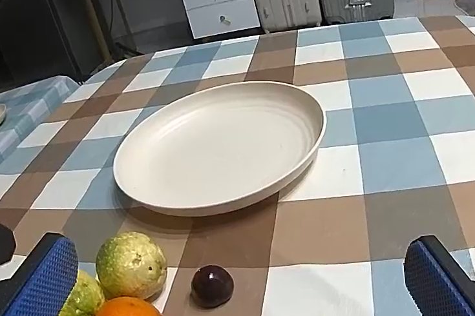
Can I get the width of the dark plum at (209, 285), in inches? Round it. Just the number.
1

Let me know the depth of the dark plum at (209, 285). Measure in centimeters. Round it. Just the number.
23

